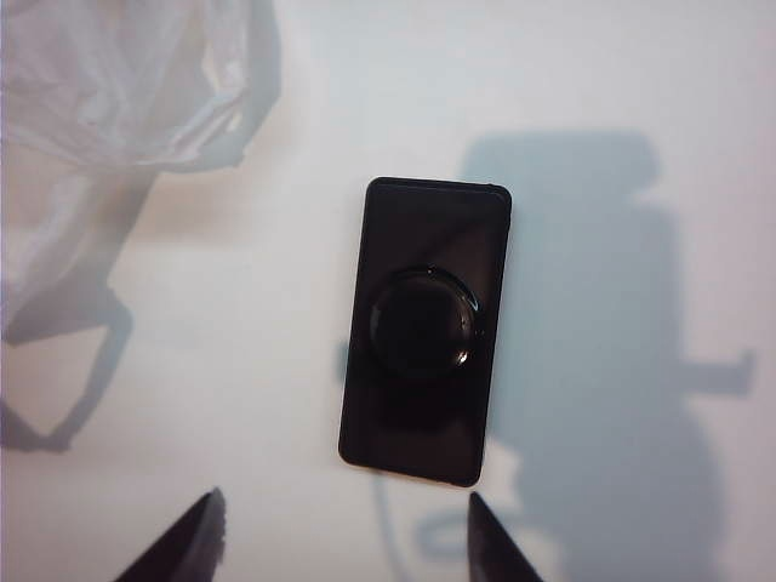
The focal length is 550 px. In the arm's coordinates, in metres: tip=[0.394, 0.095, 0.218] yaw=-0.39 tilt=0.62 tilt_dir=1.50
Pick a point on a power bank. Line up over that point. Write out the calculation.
Power bank: pixel (424, 329)
Spot straight below the gripper: (457, 381)
Error right in the picture ~ -0.015 m
Error up in the picture ~ 0.024 m
Picture right, in the arm's axes = (cos(yaw), sin(yaw)) = (cos(-0.39), sin(-0.39)) = (0.925, -0.380)
Picture up, in the arm's axes = (-sin(yaw), cos(yaw)) = (0.380, 0.925)
Move = error right * picture right + error up * picture up = -0.015 * (0.925, -0.380) + 0.024 * (0.380, 0.925) = (-0.005, 0.028) m
New position = tip + move = (0.394, 0.095) + (-0.005, 0.028) = (0.389, 0.123) m
Length of the move = sqrt((-0.005)**2 + 0.028**2) = 0.028 m
Lined up already (within 0.02 m)? 0.028 >= 0.02, so no
